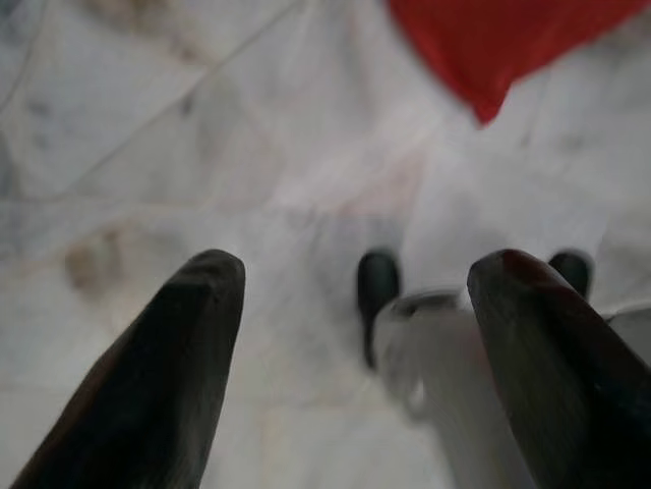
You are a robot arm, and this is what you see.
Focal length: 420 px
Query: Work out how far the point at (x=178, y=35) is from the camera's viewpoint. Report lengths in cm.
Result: About 61.6 cm
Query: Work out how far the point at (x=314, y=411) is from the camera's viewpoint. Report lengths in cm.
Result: About 65.7 cm
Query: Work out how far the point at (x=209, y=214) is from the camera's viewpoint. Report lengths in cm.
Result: About 63.3 cm
